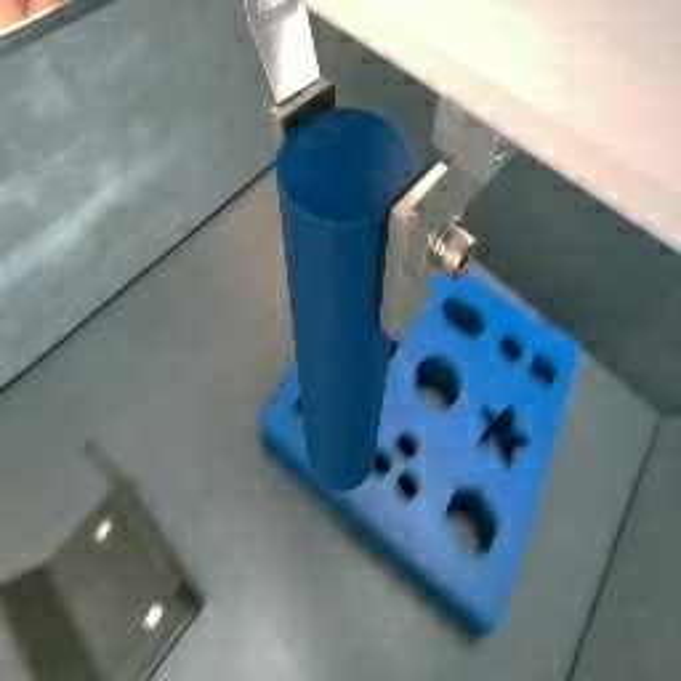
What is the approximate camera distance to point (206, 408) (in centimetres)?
42.5

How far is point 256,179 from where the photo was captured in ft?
1.845

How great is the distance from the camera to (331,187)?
0.115 m

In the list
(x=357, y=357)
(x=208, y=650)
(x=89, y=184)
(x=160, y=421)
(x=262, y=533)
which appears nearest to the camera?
(x=357, y=357)

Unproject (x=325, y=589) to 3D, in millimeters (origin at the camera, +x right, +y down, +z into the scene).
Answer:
(-6, 162, 358)

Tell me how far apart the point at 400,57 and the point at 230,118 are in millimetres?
508

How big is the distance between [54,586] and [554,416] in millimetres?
449

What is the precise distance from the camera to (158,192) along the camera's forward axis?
19.52 inches

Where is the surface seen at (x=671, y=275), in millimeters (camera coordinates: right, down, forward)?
(315, -45, 382)

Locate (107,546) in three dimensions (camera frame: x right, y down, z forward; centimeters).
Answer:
(-19.7, 13.6, 36.0)

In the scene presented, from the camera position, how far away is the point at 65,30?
44.4 cm

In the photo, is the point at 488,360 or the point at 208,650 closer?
the point at 208,650

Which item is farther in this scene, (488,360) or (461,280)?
(461,280)

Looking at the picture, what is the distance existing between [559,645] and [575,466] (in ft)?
0.419

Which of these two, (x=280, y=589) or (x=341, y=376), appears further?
(x=280, y=589)

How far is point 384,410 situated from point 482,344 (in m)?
0.115

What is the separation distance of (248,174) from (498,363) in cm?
36.3

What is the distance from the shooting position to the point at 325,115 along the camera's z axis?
0.426ft

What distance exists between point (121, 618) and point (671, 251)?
539 millimetres

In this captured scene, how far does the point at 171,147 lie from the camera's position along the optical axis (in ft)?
1.649

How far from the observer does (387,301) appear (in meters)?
0.125

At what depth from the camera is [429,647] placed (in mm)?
341

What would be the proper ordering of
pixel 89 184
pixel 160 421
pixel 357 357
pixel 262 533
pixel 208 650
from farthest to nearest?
pixel 89 184 → pixel 160 421 → pixel 262 533 → pixel 208 650 → pixel 357 357
